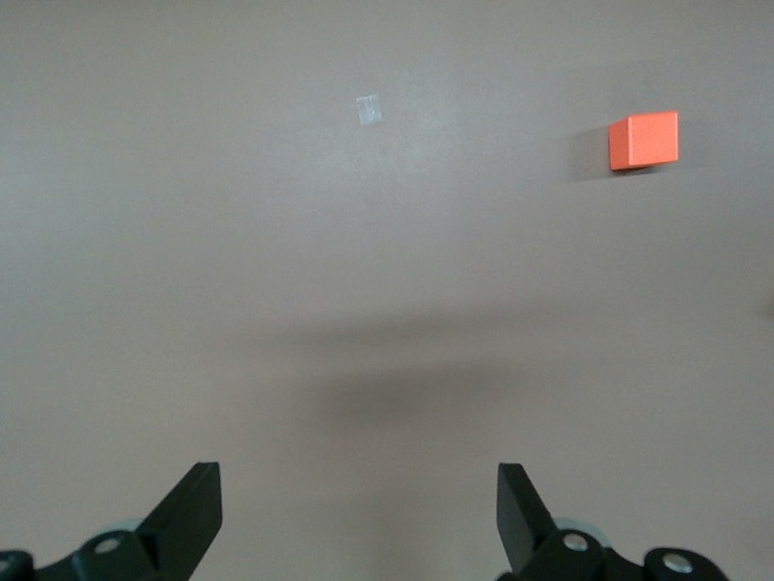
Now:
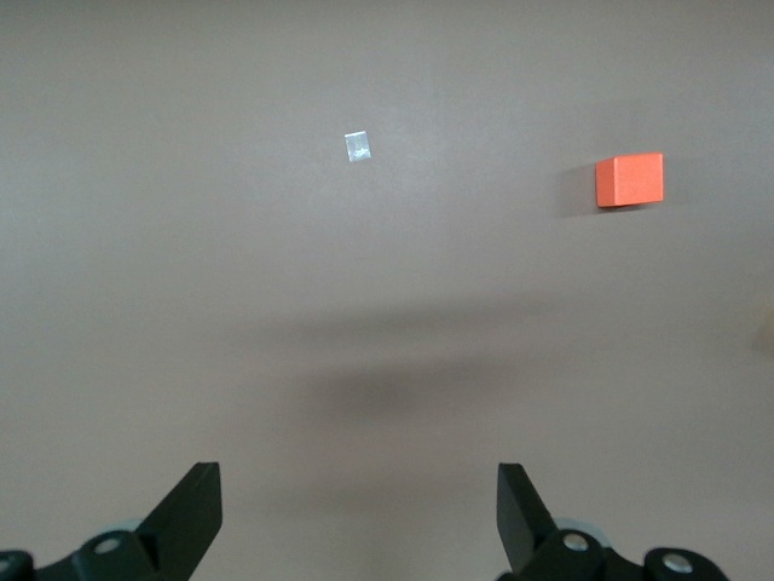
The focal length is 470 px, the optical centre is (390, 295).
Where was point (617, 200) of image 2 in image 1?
[631, 160]
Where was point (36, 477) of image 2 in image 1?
[54, 443]
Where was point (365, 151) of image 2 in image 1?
[377, 115]
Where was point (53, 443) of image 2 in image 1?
[69, 410]
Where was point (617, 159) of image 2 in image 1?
[631, 118]
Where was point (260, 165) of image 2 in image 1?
[272, 129]
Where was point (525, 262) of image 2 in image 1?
[537, 226]
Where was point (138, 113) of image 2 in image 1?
[150, 78]
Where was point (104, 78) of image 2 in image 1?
[116, 43]
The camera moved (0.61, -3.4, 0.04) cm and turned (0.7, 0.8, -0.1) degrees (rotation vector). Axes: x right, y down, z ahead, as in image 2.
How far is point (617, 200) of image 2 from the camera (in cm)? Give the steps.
Same point in image 1: (631, 160)
Lens distortion: small
Corrected for the turn = (631, 160) rotated by (-0.7, -0.8, 0.1) degrees = (622, 168)
Disparity in y = 168 - 200 = -32 px
Pixels from centre = 168 - 295 = -127 px
Depth = (focal length × move down - pixels from centre × move ahead) / disparity = (470 × (-3.4) - (-127) × 0.04) / (-32) = (-1598 - (-5.08)) / (-32) = -1592.92 / (-32) = 49.8 cm
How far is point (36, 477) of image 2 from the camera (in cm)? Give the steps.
Same point in image 1: (54, 443)
Lens distortion: small
Corrected for the turn = (54, 443) rotated by (-0.7, -0.8, 0.1) degrees = (42, 450)
Disparity in y = 450 - 477 = -27 px
Pixels from centre = 450 - 295 = 155 px
Depth = (focal length × move down - pixels from centre × move ahead) / disparity = (470 × (-3.4) - 155 × 0.04) / (-27) = (-1598 - 6.2) / (-27) = -1604.2 / (-27) = 59.4 cm
